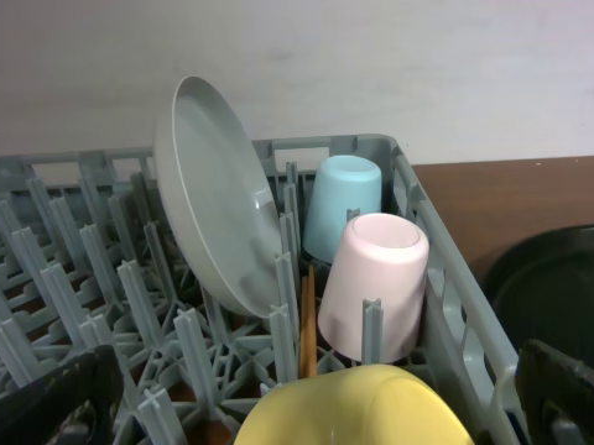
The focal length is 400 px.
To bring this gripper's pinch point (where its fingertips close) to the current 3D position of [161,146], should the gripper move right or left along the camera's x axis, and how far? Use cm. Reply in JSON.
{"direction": "left", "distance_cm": 8.0}

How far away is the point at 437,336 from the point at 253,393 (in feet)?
0.426

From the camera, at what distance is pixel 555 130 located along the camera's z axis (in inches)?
22.94

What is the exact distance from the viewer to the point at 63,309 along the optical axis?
0.294 metres

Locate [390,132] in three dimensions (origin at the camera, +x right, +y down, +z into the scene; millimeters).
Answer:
(140, -134, 592)

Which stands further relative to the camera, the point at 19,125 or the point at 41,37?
the point at 19,125

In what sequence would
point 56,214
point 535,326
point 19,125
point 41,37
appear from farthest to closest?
1. point 19,125
2. point 41,37
3. point 56,214
4. point 535,326

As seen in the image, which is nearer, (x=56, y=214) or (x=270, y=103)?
(x=56, y=214)

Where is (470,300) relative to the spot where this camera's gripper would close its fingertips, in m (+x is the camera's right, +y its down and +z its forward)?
(0.087, 0.008, 0.112)

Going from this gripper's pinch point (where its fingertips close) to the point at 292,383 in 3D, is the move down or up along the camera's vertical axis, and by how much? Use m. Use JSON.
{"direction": "down", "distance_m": 0.037}

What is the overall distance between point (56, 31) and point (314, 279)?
483mm

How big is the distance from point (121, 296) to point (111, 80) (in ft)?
1.132

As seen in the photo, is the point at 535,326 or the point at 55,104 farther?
the point at 55,104

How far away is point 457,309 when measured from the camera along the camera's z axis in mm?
246

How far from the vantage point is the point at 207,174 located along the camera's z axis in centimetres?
32.9

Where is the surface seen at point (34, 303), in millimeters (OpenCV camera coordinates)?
(-237, 73, 375)

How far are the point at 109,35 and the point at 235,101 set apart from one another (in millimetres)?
180

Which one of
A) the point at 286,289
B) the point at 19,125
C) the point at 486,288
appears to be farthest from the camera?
the point at 19,125

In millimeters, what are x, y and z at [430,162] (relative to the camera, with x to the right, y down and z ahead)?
(207, -93, 614)

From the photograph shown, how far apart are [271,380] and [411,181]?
0.192m

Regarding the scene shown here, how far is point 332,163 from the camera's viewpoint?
0.359m

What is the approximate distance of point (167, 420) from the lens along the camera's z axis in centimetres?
18.6

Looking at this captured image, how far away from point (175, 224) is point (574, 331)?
309mm

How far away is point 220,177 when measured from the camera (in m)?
0.348

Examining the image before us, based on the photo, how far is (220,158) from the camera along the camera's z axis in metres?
0.354

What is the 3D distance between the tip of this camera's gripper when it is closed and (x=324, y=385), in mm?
76

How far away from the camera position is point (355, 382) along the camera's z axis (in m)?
0.155
